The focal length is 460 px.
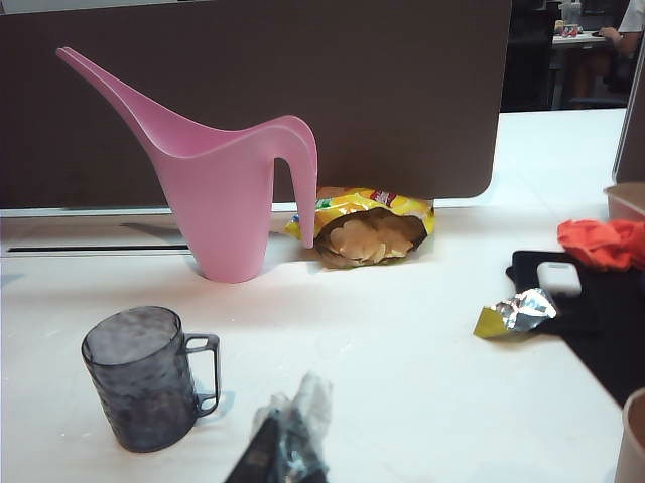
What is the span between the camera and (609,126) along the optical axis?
123.9cm

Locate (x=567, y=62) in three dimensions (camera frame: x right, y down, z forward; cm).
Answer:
(187.3, -138.7, 360.0)

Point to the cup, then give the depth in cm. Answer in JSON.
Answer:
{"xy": [149, 376], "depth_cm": 35.8}

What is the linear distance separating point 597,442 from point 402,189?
1.621ft

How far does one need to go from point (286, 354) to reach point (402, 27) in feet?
1.63

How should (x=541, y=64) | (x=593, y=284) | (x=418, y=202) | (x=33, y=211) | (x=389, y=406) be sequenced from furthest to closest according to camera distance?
1. (x=541, y=64)
2. (x=33, y=211)
3. (x=418, y=202)
4. (x=593, y=284)
5. (x=389, y=406)

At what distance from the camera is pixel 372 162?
771 mm

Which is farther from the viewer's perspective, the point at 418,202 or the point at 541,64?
the point at 541,64

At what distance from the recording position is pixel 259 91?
0.73 m

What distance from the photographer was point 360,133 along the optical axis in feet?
2.46

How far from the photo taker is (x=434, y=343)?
491 millimetres

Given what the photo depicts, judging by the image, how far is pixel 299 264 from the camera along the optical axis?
0.66m

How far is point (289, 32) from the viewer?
2.264 ft

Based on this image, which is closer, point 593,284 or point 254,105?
point 593,284

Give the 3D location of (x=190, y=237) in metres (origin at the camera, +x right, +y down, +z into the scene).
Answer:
(-0.179, -0.003, 0.599)

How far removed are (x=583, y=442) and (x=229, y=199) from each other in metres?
0.43

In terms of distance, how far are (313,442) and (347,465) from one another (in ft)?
0.12

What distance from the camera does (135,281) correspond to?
2.111 ft
